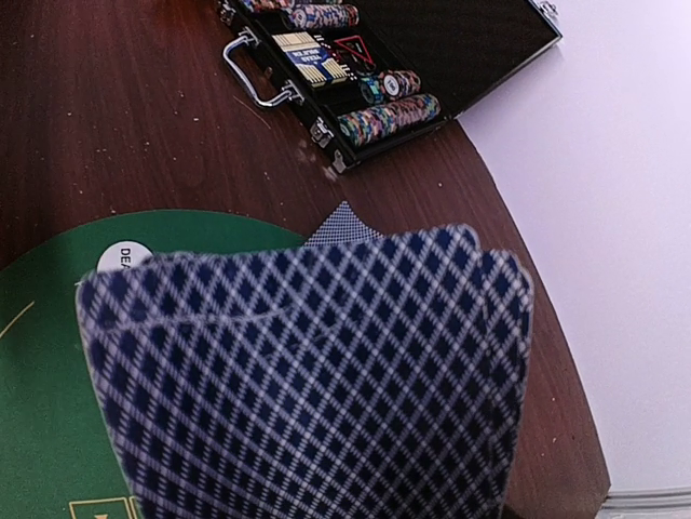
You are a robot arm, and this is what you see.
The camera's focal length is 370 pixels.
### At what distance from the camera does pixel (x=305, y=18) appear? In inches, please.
16.1 inches.

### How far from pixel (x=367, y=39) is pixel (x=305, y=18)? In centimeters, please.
10.4 centimeters.

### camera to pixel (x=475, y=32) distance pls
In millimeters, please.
422 millimeters.

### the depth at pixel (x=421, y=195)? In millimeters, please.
435 millimeters.

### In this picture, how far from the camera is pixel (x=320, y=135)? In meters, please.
0.359 meters.

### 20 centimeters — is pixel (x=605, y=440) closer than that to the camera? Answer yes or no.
No.

